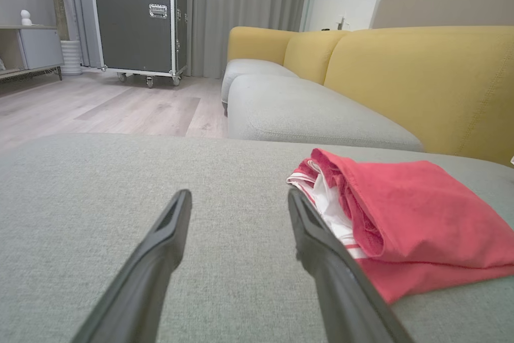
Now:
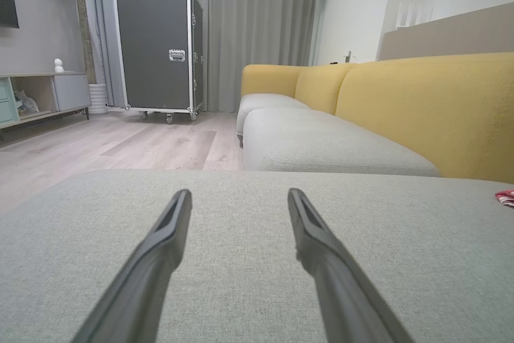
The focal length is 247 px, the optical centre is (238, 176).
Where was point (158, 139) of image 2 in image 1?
[137, 103]
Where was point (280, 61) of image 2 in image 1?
[270, 24]
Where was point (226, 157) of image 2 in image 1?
[210, 125]
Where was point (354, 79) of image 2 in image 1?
[345, 47]
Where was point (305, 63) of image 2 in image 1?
[296, 28]
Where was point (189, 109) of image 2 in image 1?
[172, 73]
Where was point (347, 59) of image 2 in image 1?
[339, 26]
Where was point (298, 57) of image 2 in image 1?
[289, 22]
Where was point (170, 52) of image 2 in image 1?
[151, 7]
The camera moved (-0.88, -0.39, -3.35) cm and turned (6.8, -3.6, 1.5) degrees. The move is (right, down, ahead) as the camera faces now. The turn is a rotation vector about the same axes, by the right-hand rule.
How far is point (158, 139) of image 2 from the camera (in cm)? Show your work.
Match in image 1: (137, 103)
Lens distortion: small
Corrected for the turn = (137, 103) rotated by (-6.8, 3.6, -1.5) degrees = (156, 138)
Disparity in x = 156 - 158 = -2 px, too small to triangulate
Estimated depth ≈ 211.1 cm
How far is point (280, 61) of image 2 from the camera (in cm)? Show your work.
Match in image 1: (270, 24)
Lens distortion: small
Corrected for the turn = (270, 24) rotated by (-6.8, 3.6, -1.5) degrees = (280, 60)
Disparity in y = 60 - 61 = -1 px, too small to triangulate
Estimated depth ≈ 347.1 cm
